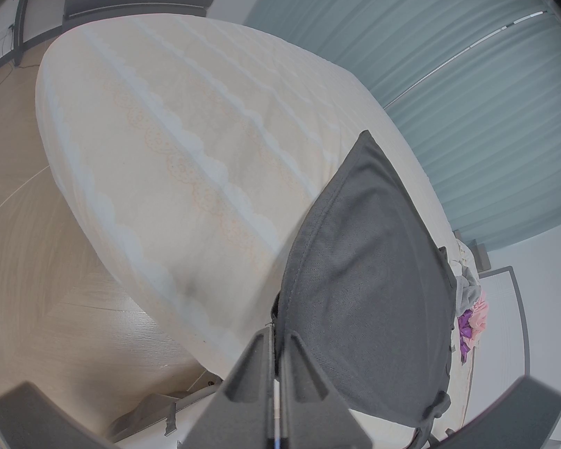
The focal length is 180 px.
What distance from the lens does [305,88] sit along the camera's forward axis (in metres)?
0.295

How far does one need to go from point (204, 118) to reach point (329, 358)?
220mm

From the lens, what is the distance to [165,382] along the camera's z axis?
0.303 metres

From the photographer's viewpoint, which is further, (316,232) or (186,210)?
(316,232)

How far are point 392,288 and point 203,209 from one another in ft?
0.716

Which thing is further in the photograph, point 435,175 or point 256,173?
point 435,175

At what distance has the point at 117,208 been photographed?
86 mm

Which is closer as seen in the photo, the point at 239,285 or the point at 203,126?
the point at 239,285

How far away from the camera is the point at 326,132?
25.4 centimetres

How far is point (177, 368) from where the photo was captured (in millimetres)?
344

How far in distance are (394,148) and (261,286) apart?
0.676m

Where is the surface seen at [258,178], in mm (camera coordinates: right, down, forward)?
(-18, -37, 146)

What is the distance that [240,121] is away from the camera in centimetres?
15.8

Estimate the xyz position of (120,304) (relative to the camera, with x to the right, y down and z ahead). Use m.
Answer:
(-0.397, 0.190, 0.326)

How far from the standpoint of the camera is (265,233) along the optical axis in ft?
0.432

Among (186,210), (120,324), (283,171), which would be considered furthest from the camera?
(120,324)

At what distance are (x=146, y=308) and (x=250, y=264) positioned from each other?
0.261 ft

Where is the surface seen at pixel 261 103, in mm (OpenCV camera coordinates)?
(-22, -142, 190)

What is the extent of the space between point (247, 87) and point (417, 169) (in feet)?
3.008

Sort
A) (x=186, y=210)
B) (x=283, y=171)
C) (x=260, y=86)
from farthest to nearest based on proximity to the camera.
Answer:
(x=260, y=86), (x=283, y=171), (x=186, y=210)

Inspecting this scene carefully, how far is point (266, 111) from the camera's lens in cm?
18.9

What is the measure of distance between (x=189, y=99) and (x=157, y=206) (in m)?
0.109

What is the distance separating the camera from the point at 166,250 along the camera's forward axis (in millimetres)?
94
